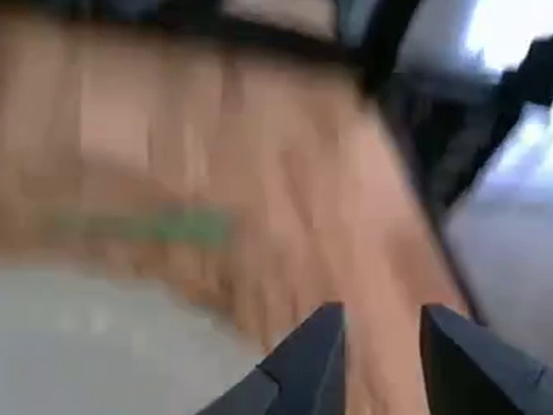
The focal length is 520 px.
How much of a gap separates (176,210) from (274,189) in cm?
8.6

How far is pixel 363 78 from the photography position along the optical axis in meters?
0.579

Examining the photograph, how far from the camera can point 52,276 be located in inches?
12.08

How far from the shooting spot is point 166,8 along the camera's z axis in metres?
0.512

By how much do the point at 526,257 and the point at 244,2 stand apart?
4.631 feet

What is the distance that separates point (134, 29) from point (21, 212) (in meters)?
0.253

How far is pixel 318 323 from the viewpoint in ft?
0.300

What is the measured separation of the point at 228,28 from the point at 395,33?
0.548 ft

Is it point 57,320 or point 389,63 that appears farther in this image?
point 389,63

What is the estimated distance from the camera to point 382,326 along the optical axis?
1.128 feet

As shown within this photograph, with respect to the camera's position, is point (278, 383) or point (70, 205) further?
point (70, 205)

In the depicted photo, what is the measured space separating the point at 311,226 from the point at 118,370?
180 millimetres

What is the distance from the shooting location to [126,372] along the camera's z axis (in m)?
0.276

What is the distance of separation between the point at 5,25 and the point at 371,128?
344mm

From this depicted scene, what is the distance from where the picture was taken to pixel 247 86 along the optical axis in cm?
53.4

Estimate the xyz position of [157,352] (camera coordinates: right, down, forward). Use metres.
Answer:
(-0.064, 0.079, 0.289)

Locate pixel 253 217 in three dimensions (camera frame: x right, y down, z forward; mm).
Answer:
(-15, 8, 391)

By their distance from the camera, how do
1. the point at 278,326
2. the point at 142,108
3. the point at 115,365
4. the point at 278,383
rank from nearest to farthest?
the point at 278,383
the point at 115,365
the point at 278,326
the point at 142,108

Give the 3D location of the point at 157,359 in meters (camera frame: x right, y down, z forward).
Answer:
(-0.063, 0.082, 0.286)

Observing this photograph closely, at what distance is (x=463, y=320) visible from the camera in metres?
0.090

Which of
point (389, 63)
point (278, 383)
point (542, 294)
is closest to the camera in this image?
point (278, 383)

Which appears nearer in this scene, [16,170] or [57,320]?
[57,320]

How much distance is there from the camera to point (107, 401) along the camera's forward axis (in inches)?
10.36
